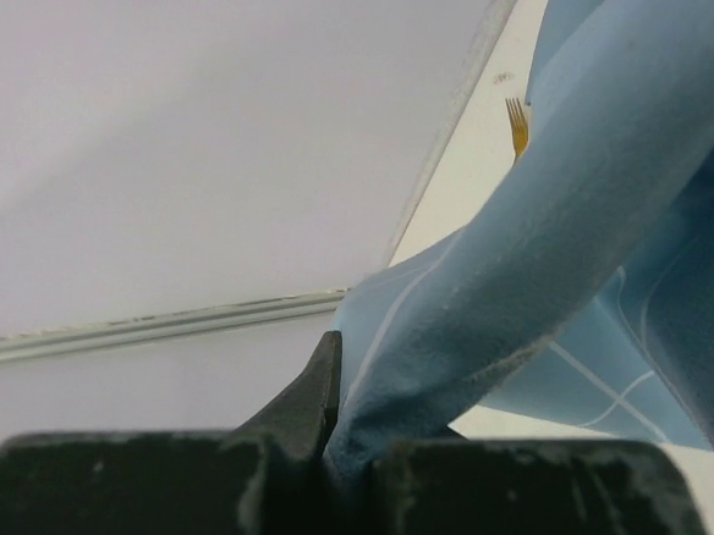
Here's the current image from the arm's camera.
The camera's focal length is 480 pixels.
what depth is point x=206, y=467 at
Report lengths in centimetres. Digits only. 3.2
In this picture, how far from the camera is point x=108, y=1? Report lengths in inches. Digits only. 15.4
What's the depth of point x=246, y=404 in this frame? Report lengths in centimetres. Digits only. 76.1
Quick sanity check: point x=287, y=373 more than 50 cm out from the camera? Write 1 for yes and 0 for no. 1
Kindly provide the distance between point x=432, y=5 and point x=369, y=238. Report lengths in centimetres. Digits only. 38.2
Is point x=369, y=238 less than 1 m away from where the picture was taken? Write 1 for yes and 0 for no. 1
